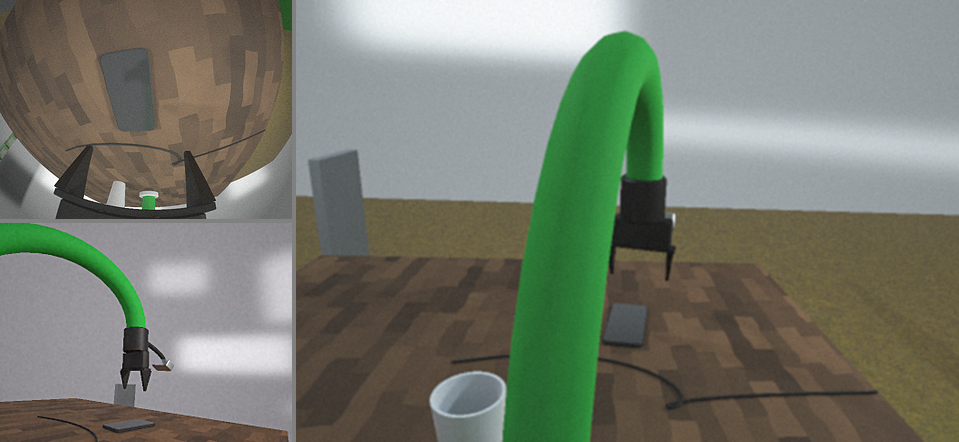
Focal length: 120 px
Question: Using depth, how far is the cup at (x=117, y=195) from the phone at (x=130, y=88)?
(A) 18.0 cm
(B) 37.5 cm
Answer: B

Question: Give me the depth of the cup at (x=117, y=195).
(A) 21.2 cm
(B) 32.5 cm
(C) 13.8 cm
(D) 9.0 cm
Answer: B

Question: Of the two, the spot at pixel (x=224, y=81) and the spot at pixel (x=23, y=117), which one is farther back?
(A) the spot at pixel (x=224, y=81)
(B) the spot at pixel (x=23, y=117)
Answer: B

Question: Estimate the camera's range to the spot at pixel (x=134, y=196).
(A) 7.0 cm
(B) 13.5 cm
(C) 26.2 cm
(D) 50.7 cm
Answer: D

Question: What's the camera depth reading for the spot at pixel (x=277, y=118)?
(A) 406.2 cm
(B) 127.4 cm
(C) 227.4 cm
(D) 725.3 cm
Answer: B

